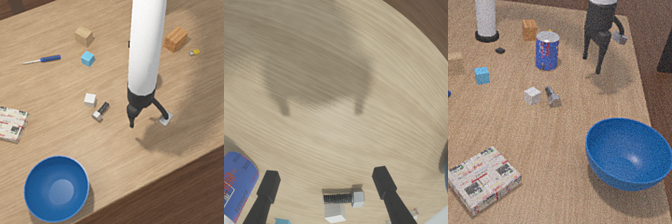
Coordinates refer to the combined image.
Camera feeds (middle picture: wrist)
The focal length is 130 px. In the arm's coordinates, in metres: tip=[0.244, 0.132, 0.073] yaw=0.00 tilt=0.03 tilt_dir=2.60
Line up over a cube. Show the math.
Cube: pixel (334, 212)
Where the gripper would land: (326, 129)
Gap right in the image ≈ 0.013 m
Gap up in the image ≈ -0.168 m
Image right, in the arm's axes = (cos(yaw), sin(yaw)) = (cos(0.00), sin(0.00)) = (1.000, 0.000)
Image up, in the arm's axes = (-sin(yaw), cos(yaw)) = (0.000, 1.000)
Move = gap right * image right + gap up * image up = 0.013 * (1.000, 0.000) + (-0.168) * (0.000, 1.000) = (0.013, -0.168) m
Goal = tip + move = (0.244, 0.132) + (0.013, -0.168) = (0.257, -0.036) m
Length of the move = sqrt(0.013^2 + (-0.168)^2) = 0.169 m
Lined up before the move (within 0.02 m)? 0.169 >= 0.02, so no
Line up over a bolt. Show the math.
Bolt: pixel (351, 198)
Where the gripper would land: (326, 129)
Gap right in the image ≈ 0.040 m
Gap up in the image ≈ -0.122 m
Image right, in the arm's axes = (cos(yaw), sin(yaw)) = (cos(0.00), sin(0.00)) = (1.000, 0.000)
Image up, in the arm's axes = (-sin(yaw), cos(yaw)) = (0.000, 1.000)
Move = gap right * image right + gap up * image up = 0.040 * (1.000, 0.000) + (-0.122) * (0.000, 1.000) = (0.040, -0.122) m
Goal = tip + move = (0.244, 0.132) + (0.040, -0.122) = (0.284, 0.010) m
Length of the move = sqrt(0.040^2 + (-0.122)^2) = 0.128 m
Lined up before the move (within 0.02 m)? 0.128 >= 0.02, so no
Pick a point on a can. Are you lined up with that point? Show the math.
Can: pixel (227, 187)
Where the gripper would land: (326, 129)
Gap right in the image ≈ -0.128 m
Gap up in the image ≈ -0.052 m
Image right, in the arm's axes = (cos(yaw), sin(yaw)) = (cos(0.00), sin(0.00)) = (1.000, 0.000)
Image up, in the arm's axes = (-sin(yaw), cos(yaw)) = (0.000, 1.000)
Move = gap right * image right + gap up * image up = -0.128 * (1.000, 0.000) + (-0.052) * (0.000, 1.000) = (-0.128, -0.052) m
Goal = tip + move = (0.244, 0.132) + (-0.128, -0.052) = (0.116, 0.080) m
Length of the move = sqrt((-0.128)^2 + (-0.052)^2) = 0.138 m
Lined up (within 0.02 m)? 0.138 >= 0.02, so no
